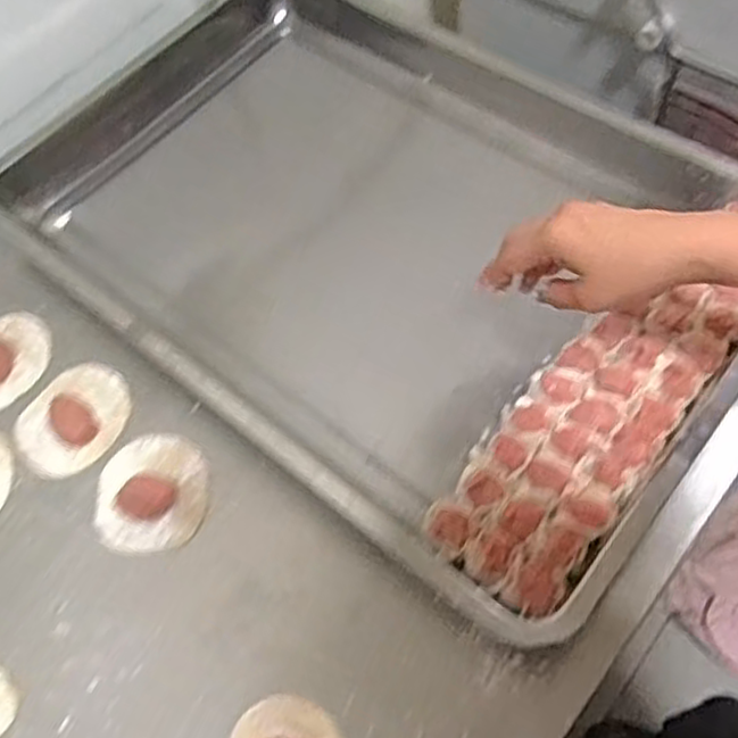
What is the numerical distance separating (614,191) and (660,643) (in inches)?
32.36

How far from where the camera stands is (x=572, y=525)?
49.1 centimetres

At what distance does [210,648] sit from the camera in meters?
0.509

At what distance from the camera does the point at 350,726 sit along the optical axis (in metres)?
0.479

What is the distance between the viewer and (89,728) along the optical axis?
0.493 metres

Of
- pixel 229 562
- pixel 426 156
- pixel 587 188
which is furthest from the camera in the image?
pixel 426 156

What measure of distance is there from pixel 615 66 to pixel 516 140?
269 mm

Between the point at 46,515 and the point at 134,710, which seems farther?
the point at 46,515

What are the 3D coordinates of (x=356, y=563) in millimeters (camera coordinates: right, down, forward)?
(-8, 127, 526)

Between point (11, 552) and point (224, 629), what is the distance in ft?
0.525

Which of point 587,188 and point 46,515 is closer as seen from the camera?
point 46,515

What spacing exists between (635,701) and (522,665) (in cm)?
78.7

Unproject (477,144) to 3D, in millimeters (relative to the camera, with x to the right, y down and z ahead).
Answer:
(95, -198, 687)

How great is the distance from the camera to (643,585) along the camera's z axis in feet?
1.648

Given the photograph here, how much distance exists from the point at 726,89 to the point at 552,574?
0.522 metres

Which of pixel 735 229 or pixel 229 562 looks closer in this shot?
pixel 735 229

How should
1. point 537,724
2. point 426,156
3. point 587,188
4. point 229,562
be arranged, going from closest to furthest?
point 537,724 < point 229,562 < point 587,188 < point 426,156

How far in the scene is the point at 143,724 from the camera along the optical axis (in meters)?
0.493

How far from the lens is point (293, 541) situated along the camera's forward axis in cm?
53.7

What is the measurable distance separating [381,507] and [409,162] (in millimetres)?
355

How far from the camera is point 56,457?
1.892 ft

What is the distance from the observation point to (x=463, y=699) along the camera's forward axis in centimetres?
48.1

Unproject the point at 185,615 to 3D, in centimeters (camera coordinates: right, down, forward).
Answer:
(-11.7, 15.8, 52.1)
